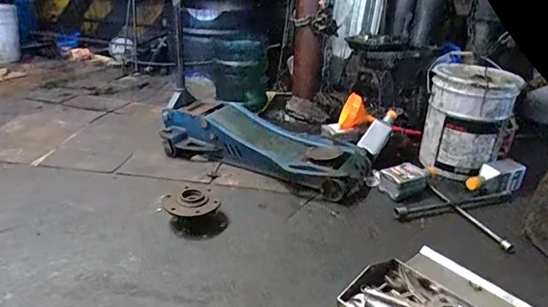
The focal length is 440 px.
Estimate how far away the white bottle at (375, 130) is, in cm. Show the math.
Edges: (394, 110), (366, 150)
Real size ≈ 18.3 cm
Size in pixels = sqrt((394 - 366)^2 + (150 - 110)^2) = 49 px
Depth = focal length * real size / size in pixels = 440 * 18.3 / 49 = 164.3 cm
